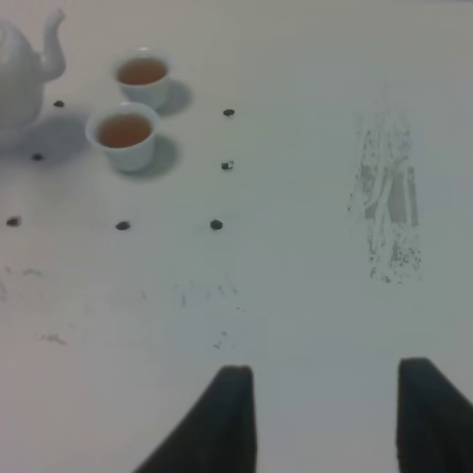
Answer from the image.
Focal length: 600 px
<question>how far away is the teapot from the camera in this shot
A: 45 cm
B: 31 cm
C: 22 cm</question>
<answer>A: 45 cm</answer>
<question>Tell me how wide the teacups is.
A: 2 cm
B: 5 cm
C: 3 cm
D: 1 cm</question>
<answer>B: 5 cm</answer>
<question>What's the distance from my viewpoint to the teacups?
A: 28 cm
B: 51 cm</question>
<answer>B: 51 cm</answer>
